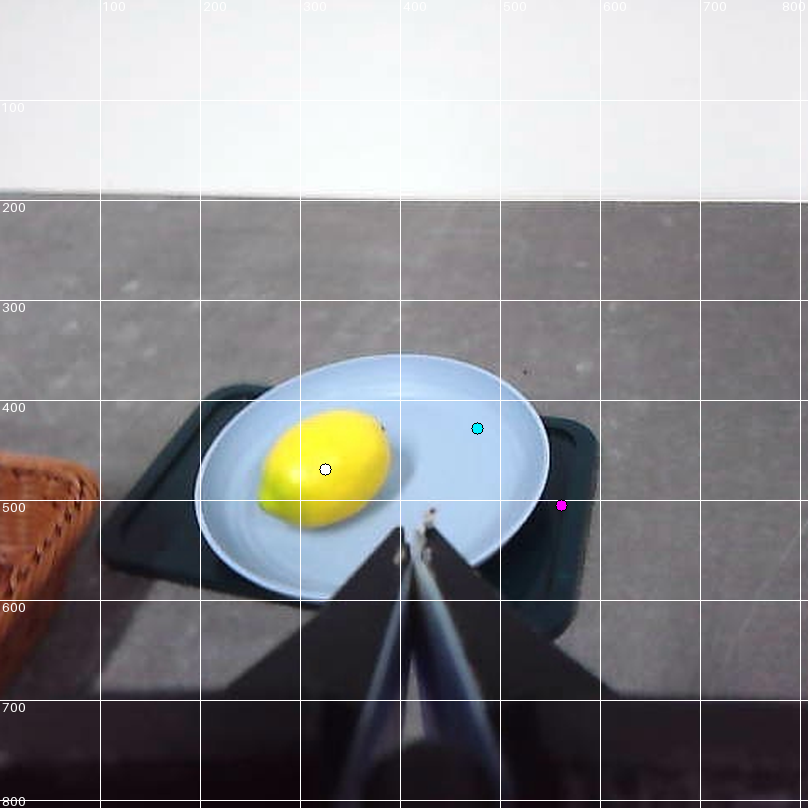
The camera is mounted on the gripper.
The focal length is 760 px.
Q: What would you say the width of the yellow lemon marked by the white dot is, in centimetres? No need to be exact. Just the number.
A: 6
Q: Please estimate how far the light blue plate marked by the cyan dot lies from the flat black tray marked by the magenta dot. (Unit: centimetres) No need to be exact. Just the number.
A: 7
